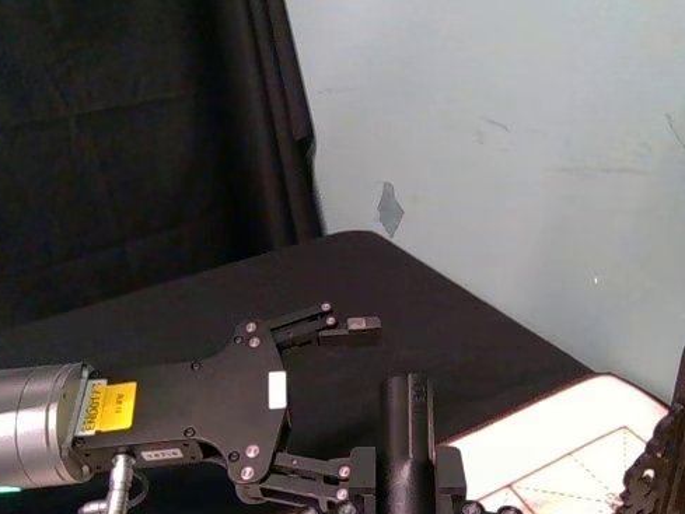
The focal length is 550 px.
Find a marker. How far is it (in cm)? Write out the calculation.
Location: (409, 476)
Endpoints: (378, 474), (434, 474)
Size in the image = 434 − 378 = 56 px
Actual size ≈ 1.6 cm
Distance = focal length × actual size / size in the image = 550 × 1.6 / 56 = 15.7 cm
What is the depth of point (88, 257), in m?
0.829
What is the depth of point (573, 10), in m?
0.377
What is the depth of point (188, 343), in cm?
55.8
